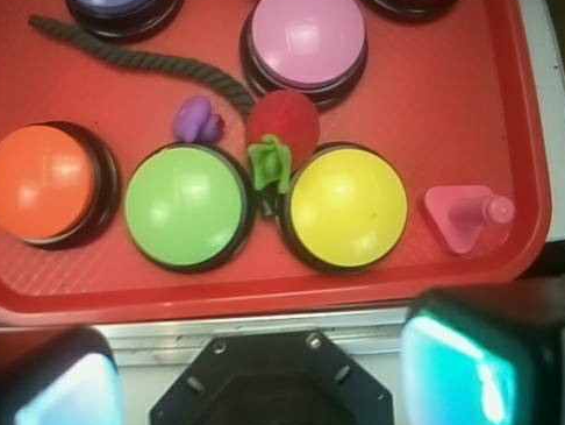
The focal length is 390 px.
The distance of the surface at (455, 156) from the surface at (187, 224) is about 19.0 centimetres.
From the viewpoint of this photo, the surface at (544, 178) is 26.0 centimetres away.
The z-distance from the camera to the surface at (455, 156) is 27.3 centimetres.
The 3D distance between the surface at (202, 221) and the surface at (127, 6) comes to 14.9 centimetres.
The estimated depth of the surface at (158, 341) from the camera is 25.0 centimetres.
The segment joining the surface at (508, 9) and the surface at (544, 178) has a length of 12.4 centimetres.
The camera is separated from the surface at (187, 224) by 22.3 centimetres.
